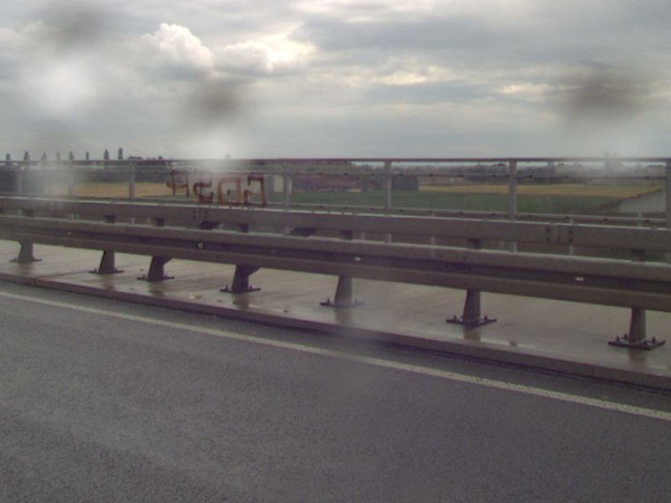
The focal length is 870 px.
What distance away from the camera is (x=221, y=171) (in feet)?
44.0

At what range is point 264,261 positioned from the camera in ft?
27.0

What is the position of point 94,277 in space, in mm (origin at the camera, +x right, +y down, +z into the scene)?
(-2689, 287, 9652)

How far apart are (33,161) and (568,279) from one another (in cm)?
1286

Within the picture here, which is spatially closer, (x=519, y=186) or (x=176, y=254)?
(x=176, y=254)

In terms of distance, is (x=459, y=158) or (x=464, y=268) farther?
(x=459, y=158)

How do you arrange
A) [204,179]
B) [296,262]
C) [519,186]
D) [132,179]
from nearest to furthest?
1. [296,262]
2. [519,186]
3. [204,179]
4. [132,179]

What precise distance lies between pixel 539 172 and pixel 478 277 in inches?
149

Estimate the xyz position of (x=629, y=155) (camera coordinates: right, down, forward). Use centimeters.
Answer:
(316, -102, 958)

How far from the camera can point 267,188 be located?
1691 inches

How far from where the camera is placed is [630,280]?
614cm

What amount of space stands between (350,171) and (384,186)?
67 centimetres

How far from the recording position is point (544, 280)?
21.1 feet

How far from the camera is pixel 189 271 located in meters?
10.2

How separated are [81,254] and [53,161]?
4773 millimetres

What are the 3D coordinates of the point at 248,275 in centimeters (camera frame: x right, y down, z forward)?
(-88, 24, 887)

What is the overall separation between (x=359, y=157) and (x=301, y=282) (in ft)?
9.51

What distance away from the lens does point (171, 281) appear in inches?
373

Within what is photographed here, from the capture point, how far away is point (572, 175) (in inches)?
393

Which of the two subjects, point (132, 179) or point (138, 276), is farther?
point (132, 179)

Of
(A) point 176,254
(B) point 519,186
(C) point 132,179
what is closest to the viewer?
(A) point 176,254

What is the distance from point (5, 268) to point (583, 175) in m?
7.00

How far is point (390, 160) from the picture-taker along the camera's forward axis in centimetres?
1155
